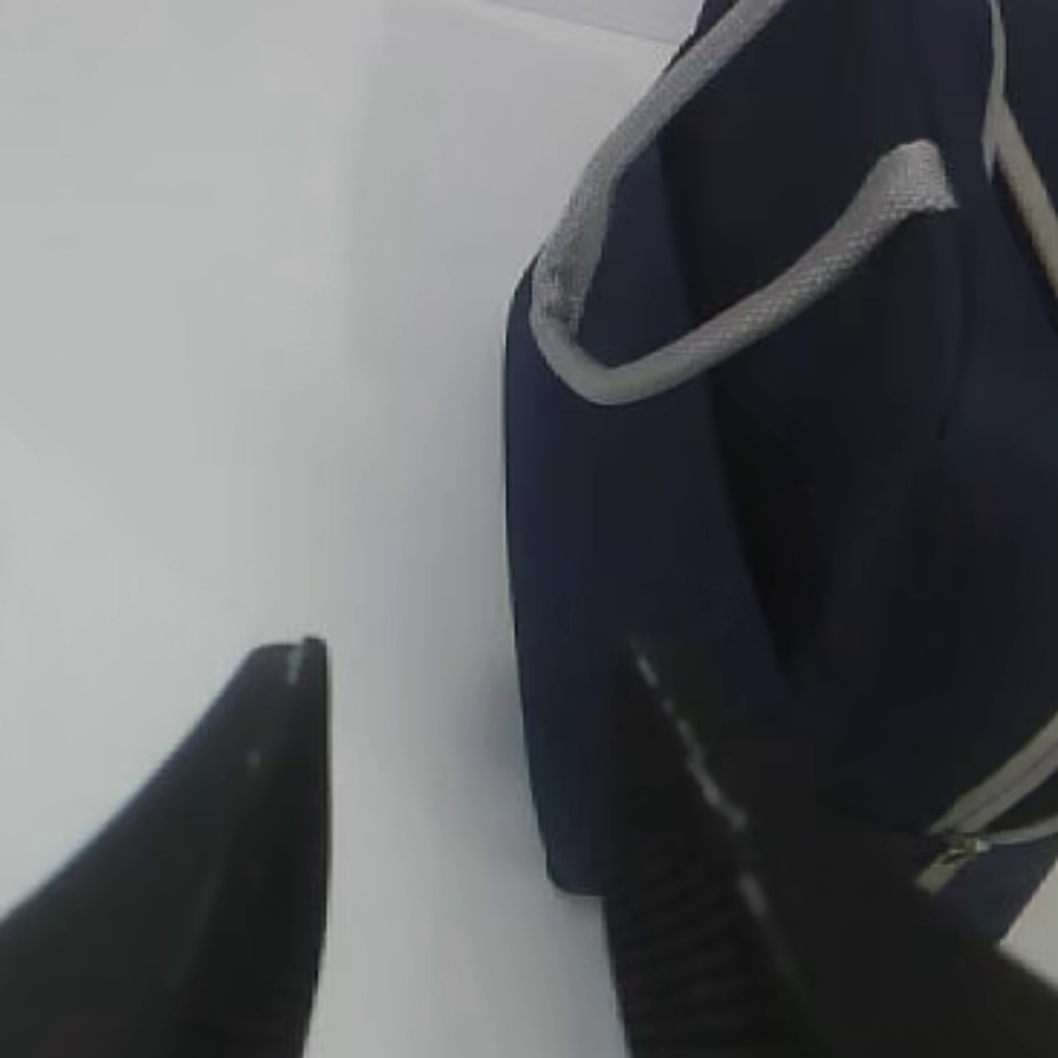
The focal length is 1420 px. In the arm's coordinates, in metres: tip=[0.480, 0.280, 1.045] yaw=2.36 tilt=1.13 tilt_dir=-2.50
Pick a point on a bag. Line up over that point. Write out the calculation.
Bag: at (938, 359)
Going straight down, the gripper lands: below the picture
Offset right in the picture: about 0.110 m
Offset up in the picture: about 0.129 m
Picture right, in the arm's axes = (cos(yaw), sin(yaw)) = (cos(2.36), sin(2.36)) = (-0.710, 0.704)
Picture up, in the arm's axes = (-sin(yaw), cos(yaw)) = (-0.704, -0.710)
Move = offset right * picture right + offset up * picture up = 0.110 * (-0.710, 0.704) + 0.129 * (-0.704, -0.710) = (-0.169, -0.014) m
New position = tip + move = (0.480, 0.280) + (-0.169, -0.014) = (0.311, 0.266) m
Distance to move = sqrt((-0.169)^2 + (-0.014)^2) = 0.170 m
Lined up to begin with (within 0.02 m)? 0.170 >= 0.02, so no
